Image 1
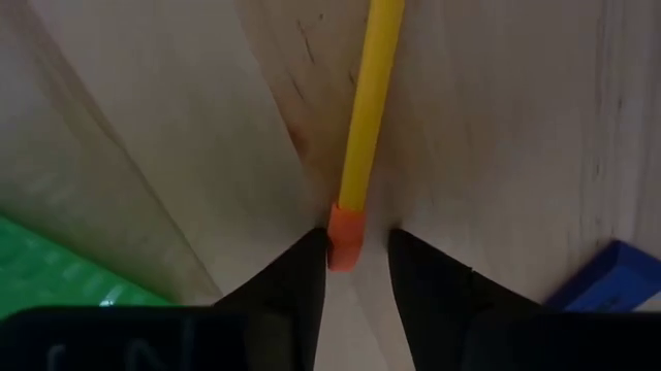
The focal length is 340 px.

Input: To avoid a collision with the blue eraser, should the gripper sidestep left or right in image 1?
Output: left
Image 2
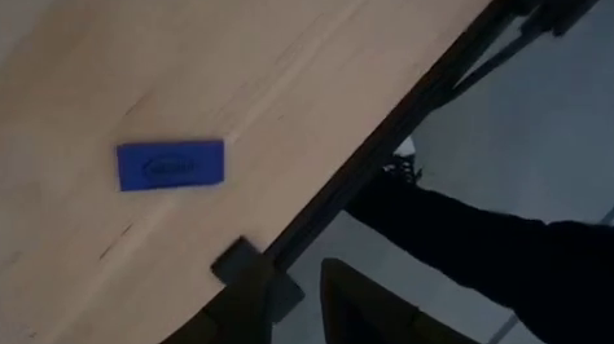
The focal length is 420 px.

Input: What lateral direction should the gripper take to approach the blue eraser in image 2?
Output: left
